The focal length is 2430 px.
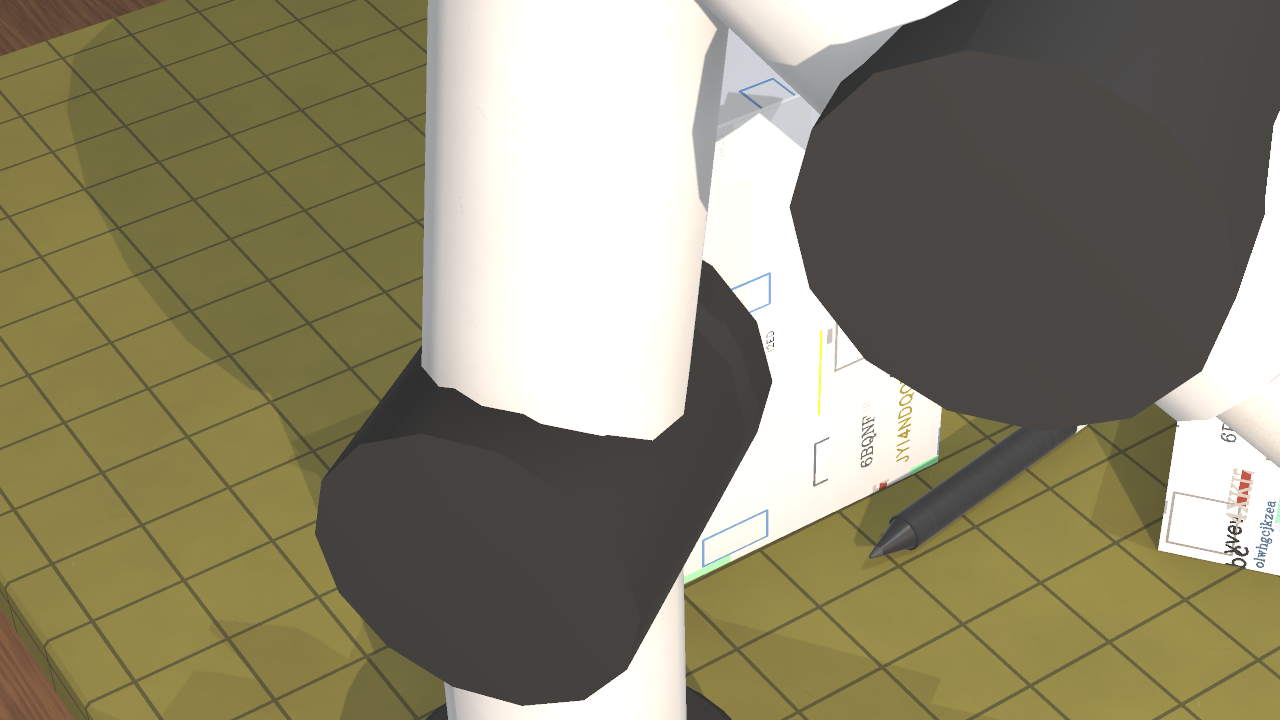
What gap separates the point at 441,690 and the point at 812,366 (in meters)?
0.192

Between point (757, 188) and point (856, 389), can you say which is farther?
point (856, 389)

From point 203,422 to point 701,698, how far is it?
297mm

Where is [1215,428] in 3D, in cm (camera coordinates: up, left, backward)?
(-2.7, -22.3, -94.2)

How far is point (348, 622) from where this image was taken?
971 millimetres

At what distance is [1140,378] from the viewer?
0.565 m

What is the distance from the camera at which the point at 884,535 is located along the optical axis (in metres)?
0.986

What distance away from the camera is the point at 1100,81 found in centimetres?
52.3

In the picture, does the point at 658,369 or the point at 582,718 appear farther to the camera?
the point at 582,718

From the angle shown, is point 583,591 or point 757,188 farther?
point 757,188

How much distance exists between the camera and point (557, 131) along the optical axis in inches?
24.46

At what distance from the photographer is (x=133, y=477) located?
3.418 feet

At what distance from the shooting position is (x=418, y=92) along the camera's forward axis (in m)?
1.271

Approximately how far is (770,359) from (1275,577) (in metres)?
0.226

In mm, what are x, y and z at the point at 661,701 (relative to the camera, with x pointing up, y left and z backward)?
(-111, -7, -789)

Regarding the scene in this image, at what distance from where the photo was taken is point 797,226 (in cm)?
57.6

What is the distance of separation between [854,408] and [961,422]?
0.090 m
